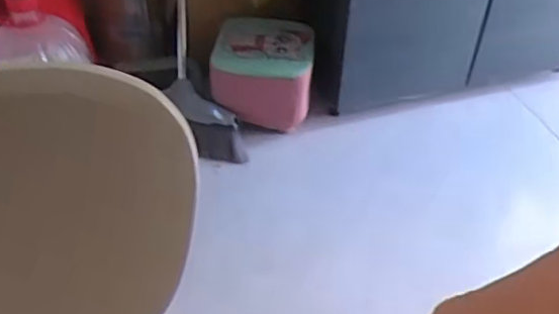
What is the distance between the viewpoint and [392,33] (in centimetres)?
169.7

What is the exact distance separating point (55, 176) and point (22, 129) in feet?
0.15

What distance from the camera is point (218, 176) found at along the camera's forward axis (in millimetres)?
1507

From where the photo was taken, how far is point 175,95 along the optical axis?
1.53 metres

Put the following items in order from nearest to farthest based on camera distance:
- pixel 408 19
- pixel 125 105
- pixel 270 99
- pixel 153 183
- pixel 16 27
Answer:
pixel 125 105 < pixel 153 183 < pixel 16 27 < pixel 270 99 < pixel 408 19

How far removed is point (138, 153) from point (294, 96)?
3.377 ft

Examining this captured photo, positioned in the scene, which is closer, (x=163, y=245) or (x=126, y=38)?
(x=163, y=245)

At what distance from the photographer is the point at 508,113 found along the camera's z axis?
167.4 cm

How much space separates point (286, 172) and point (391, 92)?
1.628 feet

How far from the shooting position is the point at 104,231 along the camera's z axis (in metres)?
0.53

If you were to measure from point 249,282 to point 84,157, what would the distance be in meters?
0.96

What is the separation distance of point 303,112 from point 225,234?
0.35 metres

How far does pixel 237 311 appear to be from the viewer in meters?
1.35

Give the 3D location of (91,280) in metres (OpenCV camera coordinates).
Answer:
(-0.162, 0.106, 0.537)

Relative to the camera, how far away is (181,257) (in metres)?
0.53

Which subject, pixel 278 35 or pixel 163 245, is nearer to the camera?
pixel 163 245

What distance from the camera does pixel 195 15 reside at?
177.9 cm

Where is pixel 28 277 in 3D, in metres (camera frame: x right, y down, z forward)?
(-0.212, 0.102, 0.529)

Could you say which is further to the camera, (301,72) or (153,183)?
(301,72)

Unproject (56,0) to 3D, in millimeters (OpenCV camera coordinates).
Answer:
(-545, -383, 1506)

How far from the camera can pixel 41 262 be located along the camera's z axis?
0.53 metres

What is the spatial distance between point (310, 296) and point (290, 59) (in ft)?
1.88

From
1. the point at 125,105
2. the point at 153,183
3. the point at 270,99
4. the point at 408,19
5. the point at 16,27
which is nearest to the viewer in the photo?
the point at 125,105
